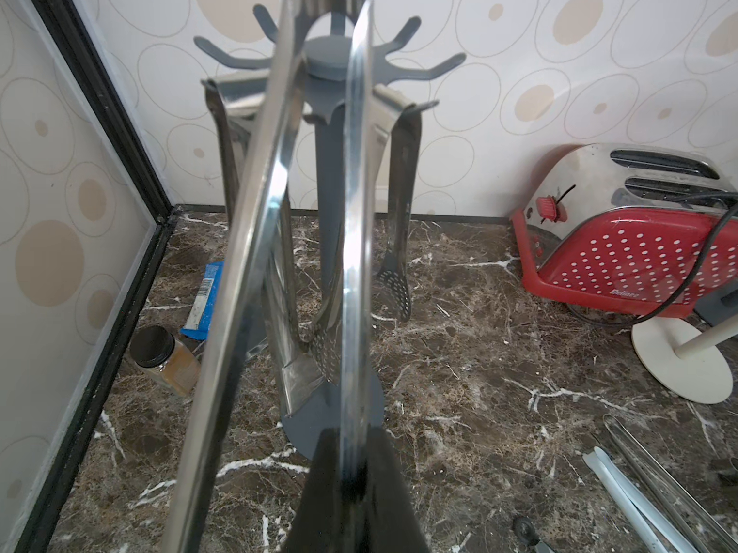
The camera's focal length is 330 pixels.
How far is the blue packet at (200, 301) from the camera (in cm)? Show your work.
Actual size ≈ 11.8 cm
Edge pixels: (192, 338), (209, 263)
Apparent size = √((209 − 192)² + (338 − 263)²) = 77 px
Distance = focal length × actual size / apparent size = 330 × 11.8 / 77 = 50.6 cm
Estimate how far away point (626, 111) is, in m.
0.531
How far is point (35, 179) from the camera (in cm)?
39.6
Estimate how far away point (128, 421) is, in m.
0.410
